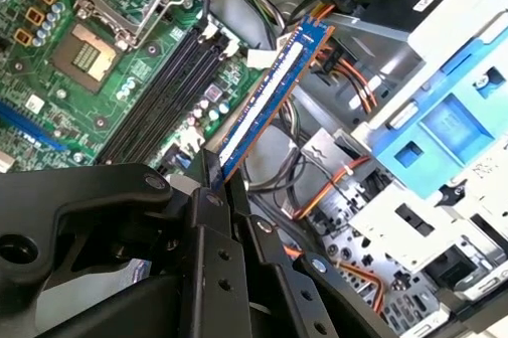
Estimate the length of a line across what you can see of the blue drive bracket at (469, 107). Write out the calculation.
Real span ~ 4.3 cm
Endpoints: (436, 73), (498, 137)
Span in pixels = sqrt((498 - 436)**2 + (137 - 73)**2) = 89 px
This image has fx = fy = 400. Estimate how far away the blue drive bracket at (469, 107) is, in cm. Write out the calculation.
Distance = focal length * real span / span in pixels = 400 * 4.3 / 89 = 19.3 cm
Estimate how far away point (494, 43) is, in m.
0.170
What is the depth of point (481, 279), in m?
0.233
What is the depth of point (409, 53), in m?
0.186
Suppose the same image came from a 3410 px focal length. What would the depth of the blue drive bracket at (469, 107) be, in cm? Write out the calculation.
Distance = focal length * real span / span in pixels = 3410 * 4.3 / 89 = 164.8 cm
